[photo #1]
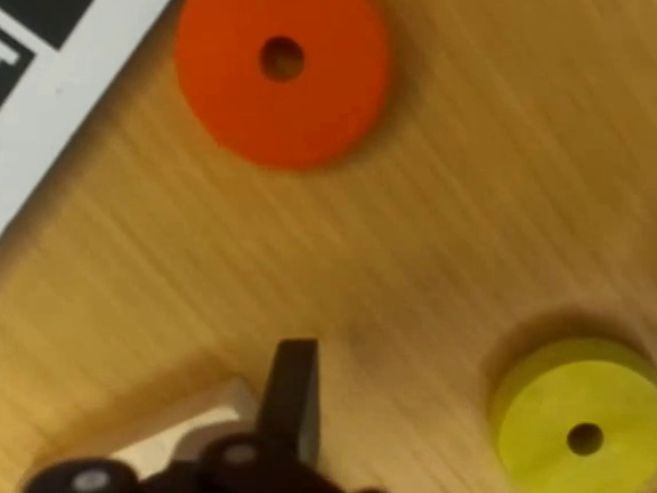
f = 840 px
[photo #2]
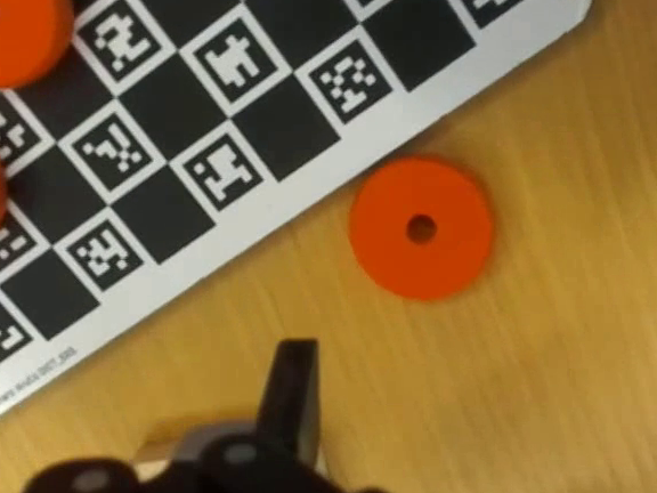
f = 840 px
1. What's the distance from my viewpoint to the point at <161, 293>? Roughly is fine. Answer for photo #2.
23cm.
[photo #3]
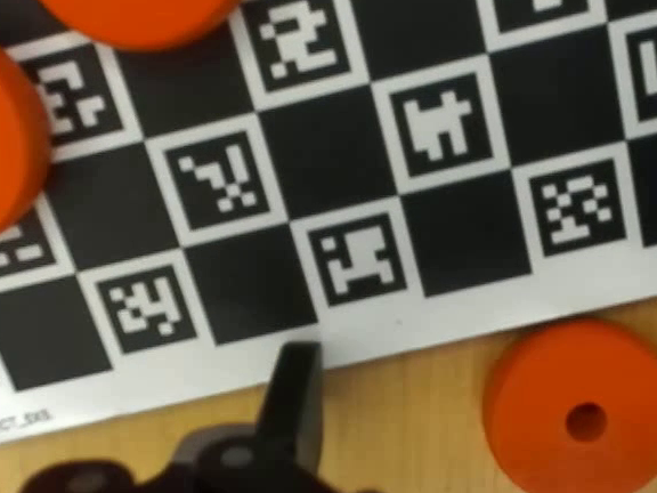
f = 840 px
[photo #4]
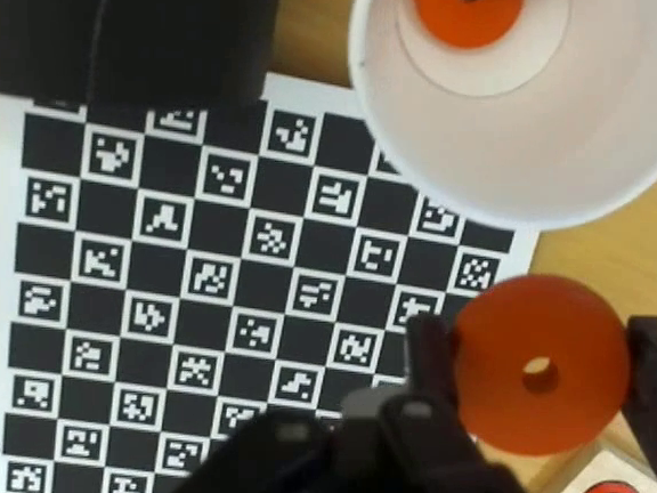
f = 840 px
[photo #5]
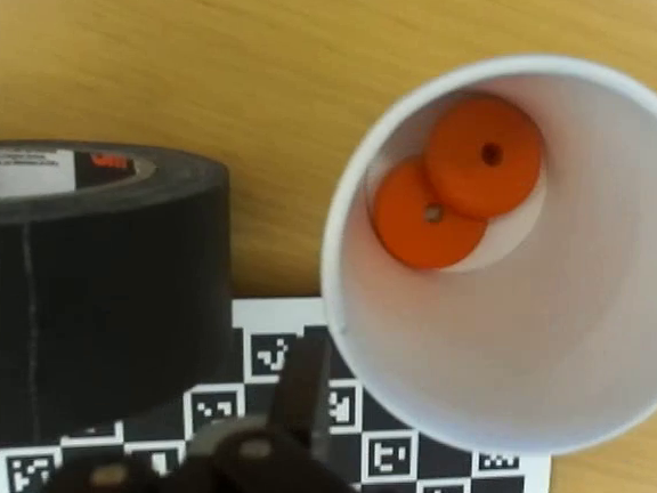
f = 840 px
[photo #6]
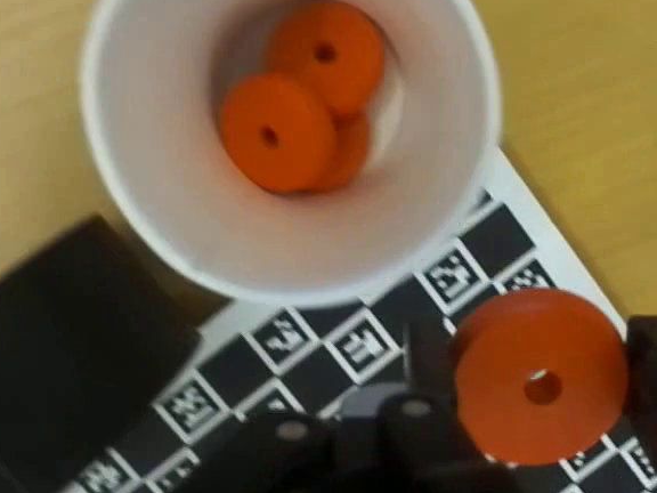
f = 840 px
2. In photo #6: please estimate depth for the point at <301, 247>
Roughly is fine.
Maybe 22cm.
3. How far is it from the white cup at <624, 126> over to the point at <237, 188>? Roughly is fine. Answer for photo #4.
Looks like 14cm.
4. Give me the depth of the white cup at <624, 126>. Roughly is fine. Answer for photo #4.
Its depth is about 23cm.
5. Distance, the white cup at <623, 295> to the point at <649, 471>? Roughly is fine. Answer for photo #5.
Roughly 13cm.
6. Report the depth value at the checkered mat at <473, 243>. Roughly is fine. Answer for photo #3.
15cm, roughly.
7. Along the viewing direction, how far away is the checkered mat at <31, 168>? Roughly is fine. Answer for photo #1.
Roughly 15cm.
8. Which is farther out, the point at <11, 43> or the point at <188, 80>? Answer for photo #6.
The point at <11, 43> is farther.
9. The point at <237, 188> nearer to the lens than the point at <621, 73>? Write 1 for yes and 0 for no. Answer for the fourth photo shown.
0
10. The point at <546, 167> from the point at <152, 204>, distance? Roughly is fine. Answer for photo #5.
Just about 13cm.
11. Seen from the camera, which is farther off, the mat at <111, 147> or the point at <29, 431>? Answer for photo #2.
Looks like the point at <29, 431>.
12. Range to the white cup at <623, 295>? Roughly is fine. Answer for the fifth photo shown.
About 21cm from the camera.
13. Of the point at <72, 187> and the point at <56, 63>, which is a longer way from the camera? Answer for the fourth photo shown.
That's the point at <72, 187>.
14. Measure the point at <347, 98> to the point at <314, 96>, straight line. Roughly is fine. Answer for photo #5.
Close to 1cm.
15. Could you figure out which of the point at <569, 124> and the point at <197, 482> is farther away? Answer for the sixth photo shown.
the point at <569, 124>
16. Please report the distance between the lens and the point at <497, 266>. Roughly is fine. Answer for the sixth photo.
29cm from the camera.
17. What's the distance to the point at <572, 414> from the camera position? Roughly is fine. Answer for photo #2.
Roughly 23cm.
